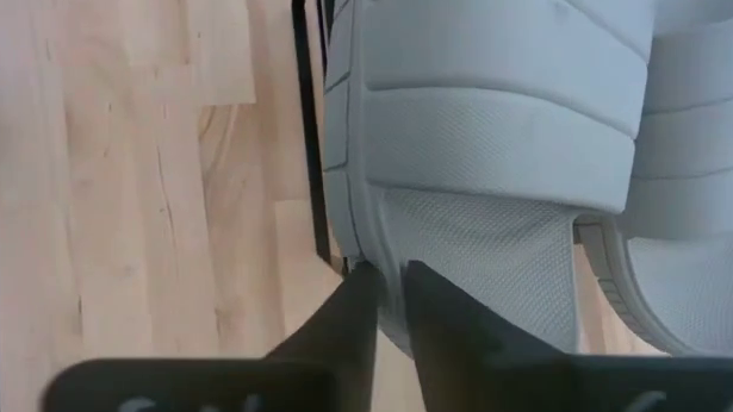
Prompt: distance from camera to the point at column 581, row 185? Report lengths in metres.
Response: approx. 0.115m

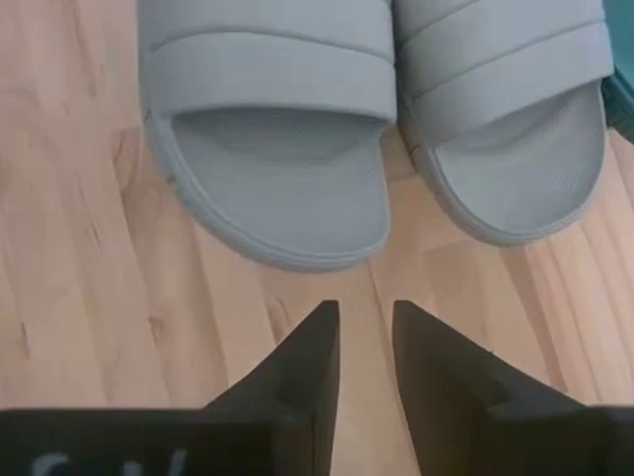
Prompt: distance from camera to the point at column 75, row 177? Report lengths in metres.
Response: approx. 0.356m

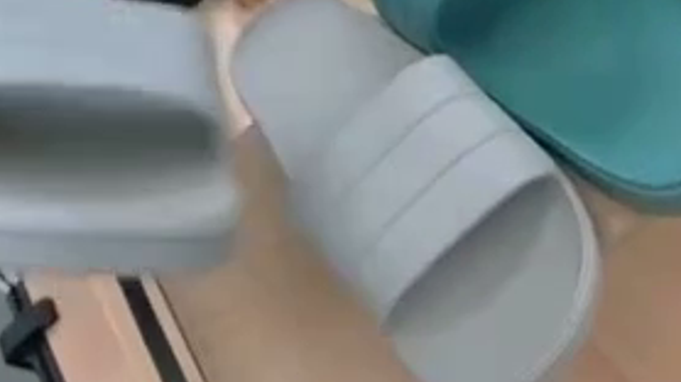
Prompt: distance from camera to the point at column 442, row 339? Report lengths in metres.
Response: approx. 0.300m

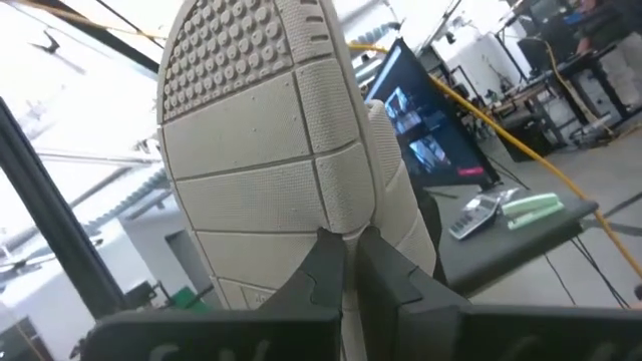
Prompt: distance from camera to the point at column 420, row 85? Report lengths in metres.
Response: approx. 0.721m

